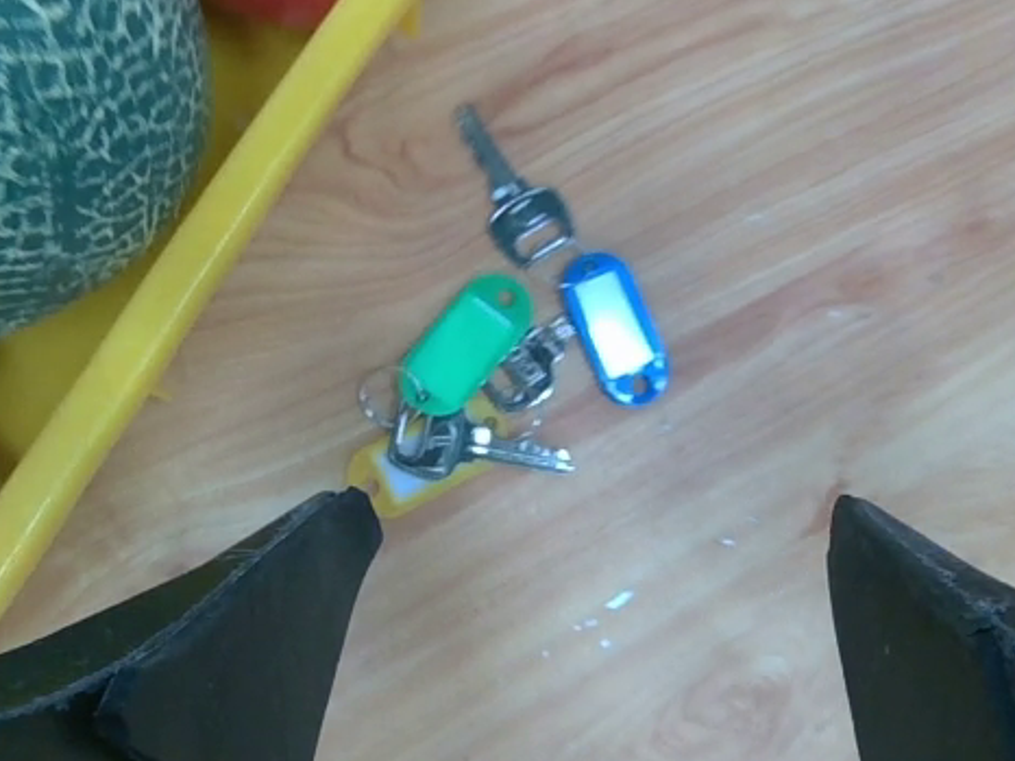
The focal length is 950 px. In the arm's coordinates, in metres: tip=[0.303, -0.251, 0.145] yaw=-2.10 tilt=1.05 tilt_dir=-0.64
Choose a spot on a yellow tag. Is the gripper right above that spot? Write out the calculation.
Yellow tag: at (380, 478)
Going straight down, the gripper lands at: (503, 527)
Gap right in the image ≈ -0.037 m
Gap up in the image ≈ 0.013 m
Image right, in the arm's axes = (cos(yaw), sin(yaw)) = (cos(-2.10), sin(-2.10)) = (-0.505, -0.863)
Image up, in the arm's axes = (-sin(yaw), cos(yaw)) = (0.863, -0.505)
Move = gap right · image right + gap up · image up = -0.037 · (-0.505, -0.863) + 0.013 · (0.863, -0.505) = (0.030, 0.025) m
New position = tip + move = (0.303, -0.251) + (0.030, 0.025) = (0.333, -0.226) m
Length of the move = √(0.030² + 0.025²) = 0.039 m
Lined up (within 0.02 m)? 0.039 ≥ 0.02, so no
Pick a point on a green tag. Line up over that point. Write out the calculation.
Green tag: at (482, 325)
Going straight down, the gripper lands at: (503, 527)
Gap right in the image ≈ -0.009 m
Gap up in the image ≈ 0.059 m
Image right, in the arm's axes = (cos(yaw), sin(yaw)) = (cos(-2.10), sin(-2.10)) = (-0.505, -0.863)
Image up, in the arm's axes = (-sin(yaw), cos(yaw)) = (0.863, -0.505)
Move = gap right · image right + gap up · image up = -0.009 · (-0.505, -0.863) + 0.059 · (0.863, -0.505) = (0.055, -0.022) m
New position = tip + move = (0.303, -0.251) + (0.055, -0.022) = (0.358, -0.273) m
Length of the move = √(0.055² + (-0.022)²) = 0.059 m
Already lined up (within 0.02 m)? 0.059 ≥ 0.02, so no
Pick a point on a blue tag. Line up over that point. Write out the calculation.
Blue tag: at (604, 299)
Going straight down, the gripper lands at: (503, 527)
Gap right in the image ≈ 0.027 m
Gap up in the image ≈ 0.068 m
Image right, in the arm's axes = (cos(yaw), sin(yaw)) = (cos(-2.10), sin(-2.10)) = (-0.505, -0.863)
Image up, in the arm's axes = (-sin(yaw), cos(yaw)) = (0.863, -0.505)
Move = gap right · image right + gap up · image up = 0.027 · (-0.505, -0.863) + 0.068 · (0.863, -0.505) = (0.045, -0.058) m
New position = tip + move = (0.303, -0.251) + (0.045, -0.058) = (0.348, -0.309) m
Length of the move = √(0.045² + (-0.058)²) = 0.073 m
Already lined up (within 0.02 m)? 0.073 ≥ 0.02, so no
